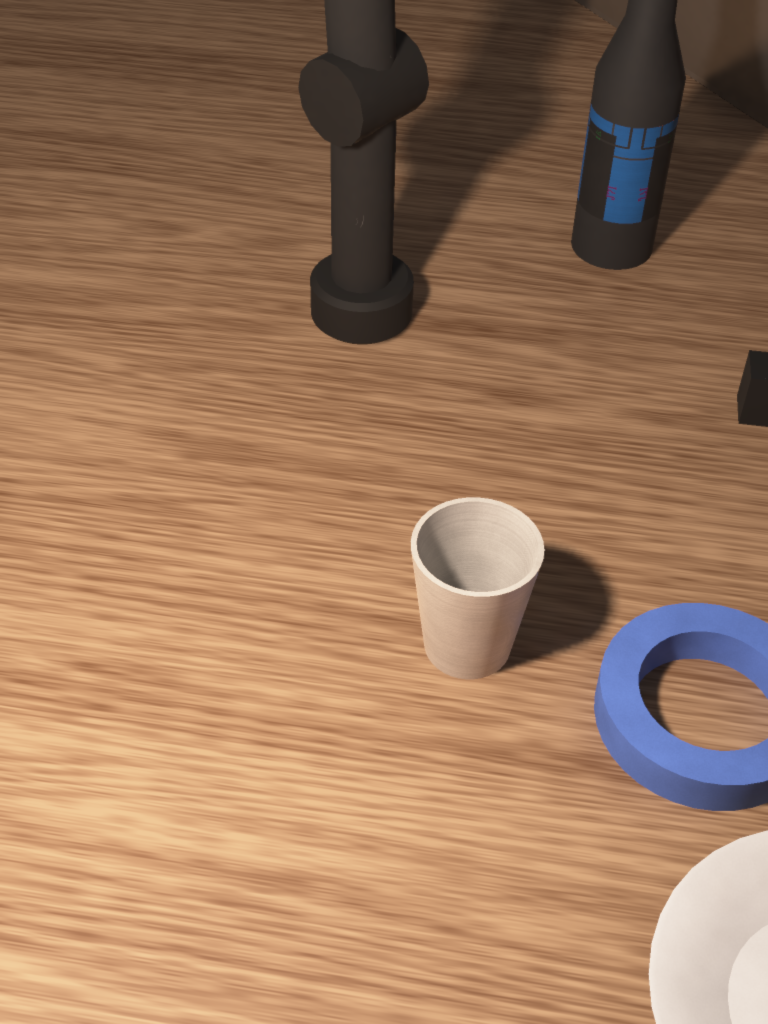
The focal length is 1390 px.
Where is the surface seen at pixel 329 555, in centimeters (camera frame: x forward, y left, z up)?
(80.8, 3.2, -2.5)

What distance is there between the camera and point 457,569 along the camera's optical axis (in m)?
0.756

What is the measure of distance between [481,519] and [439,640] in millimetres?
68

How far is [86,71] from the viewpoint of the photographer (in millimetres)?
1181

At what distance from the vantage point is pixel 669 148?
3.100 feet

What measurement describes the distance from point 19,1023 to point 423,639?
0.280 metres

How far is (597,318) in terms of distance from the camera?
0.964 m

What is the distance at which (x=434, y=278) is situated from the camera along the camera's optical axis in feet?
3.255

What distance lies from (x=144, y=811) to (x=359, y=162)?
1.344 ft

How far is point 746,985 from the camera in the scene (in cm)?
62.9

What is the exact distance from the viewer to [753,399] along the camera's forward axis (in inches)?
34.52

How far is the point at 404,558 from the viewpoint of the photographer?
80.8 cm

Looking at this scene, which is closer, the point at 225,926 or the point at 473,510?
the point at 225,926

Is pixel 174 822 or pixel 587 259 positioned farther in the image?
pixel 587 259

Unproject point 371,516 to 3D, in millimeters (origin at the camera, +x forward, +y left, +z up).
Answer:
(830, 7, -3)

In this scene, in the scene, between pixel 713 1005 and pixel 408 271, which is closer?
pixel 713 1005

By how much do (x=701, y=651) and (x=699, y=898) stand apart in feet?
0.505
